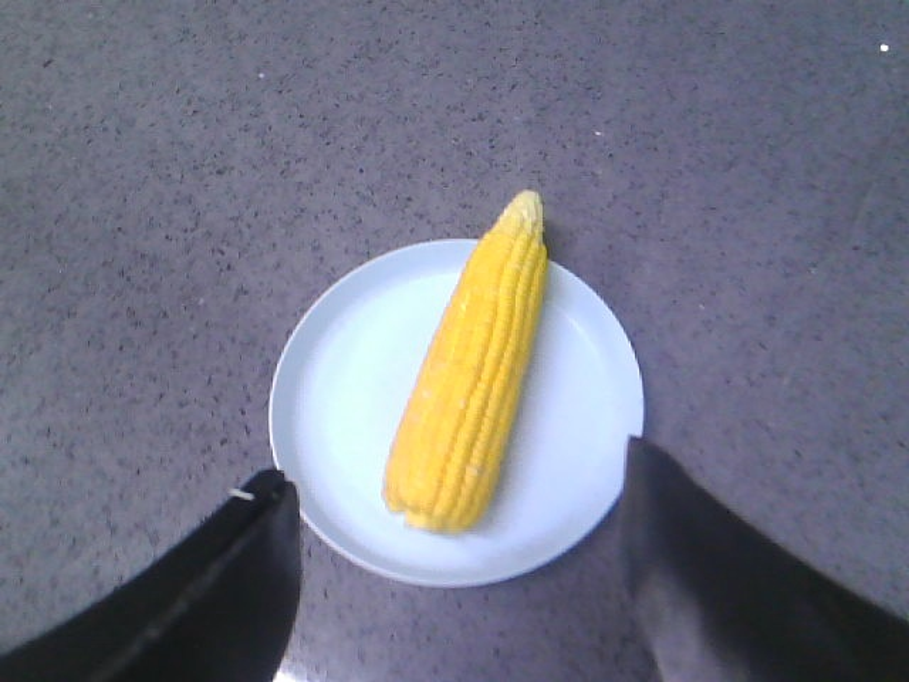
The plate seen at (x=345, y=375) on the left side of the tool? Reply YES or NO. YES
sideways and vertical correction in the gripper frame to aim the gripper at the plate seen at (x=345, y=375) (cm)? It's 6.0 cm to the left and 8.4 cm down in the gripper's frame.
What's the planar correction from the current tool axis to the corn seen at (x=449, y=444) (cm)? To line the gripper up with the corn seen at (x=449, y=444) in its own frame, it should move 0.5 cm to the left and 8.5 cm down.
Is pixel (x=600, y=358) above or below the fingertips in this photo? Pixel (x=600, y=358) appears above the fingertips in the photo.
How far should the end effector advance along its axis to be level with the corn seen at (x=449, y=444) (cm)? Estimated 16.9 cm.
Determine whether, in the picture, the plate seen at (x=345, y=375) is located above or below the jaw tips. The plate seen at (x=345, y=375) appears above the jaw tips in the picture.
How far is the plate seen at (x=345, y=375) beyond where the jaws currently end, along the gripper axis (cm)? Still 23.9 cm.
